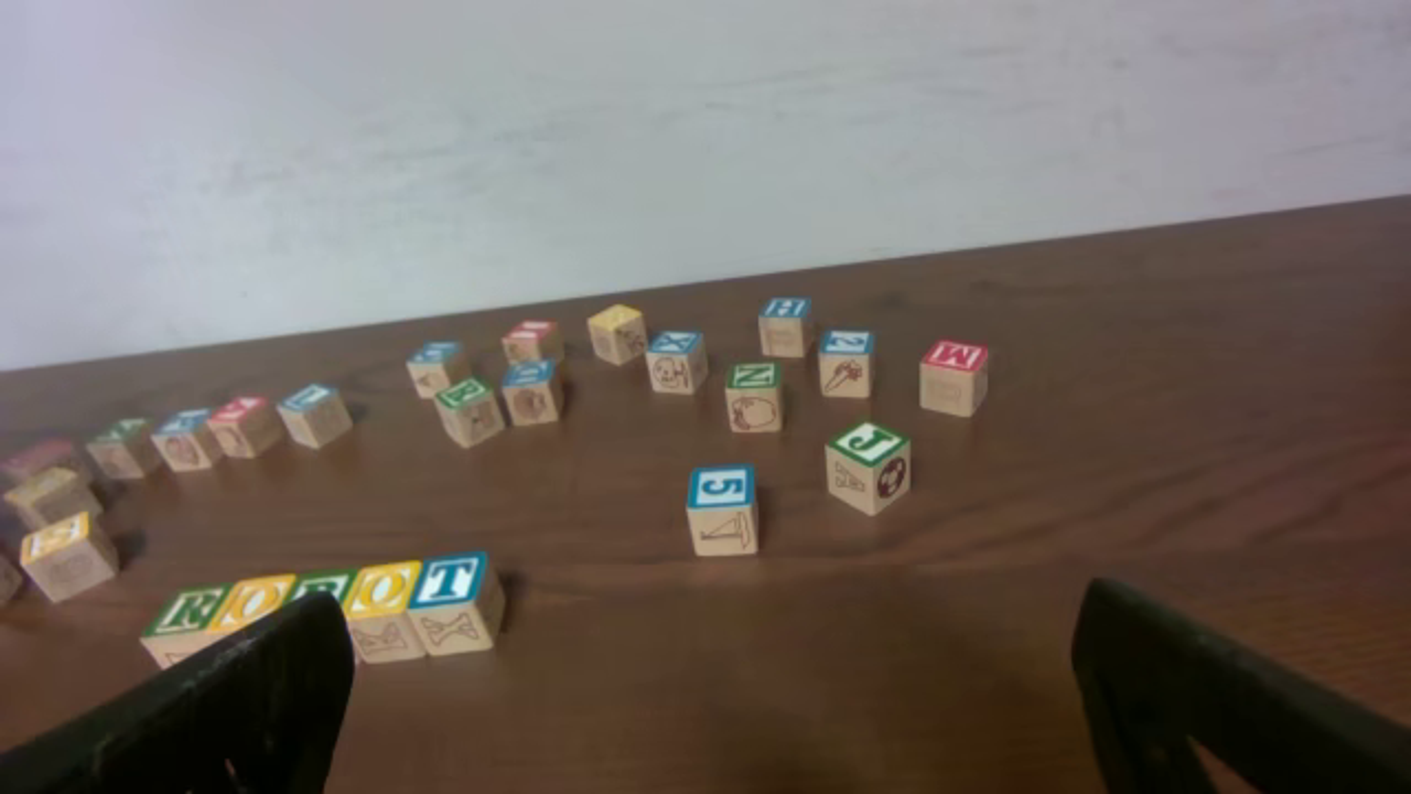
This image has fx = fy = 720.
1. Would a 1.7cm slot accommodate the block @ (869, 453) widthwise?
No.
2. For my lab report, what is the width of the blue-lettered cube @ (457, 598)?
4.1cm.
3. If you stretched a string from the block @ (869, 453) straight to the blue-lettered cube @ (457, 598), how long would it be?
19.5cm.
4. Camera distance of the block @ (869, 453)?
33.9cm.
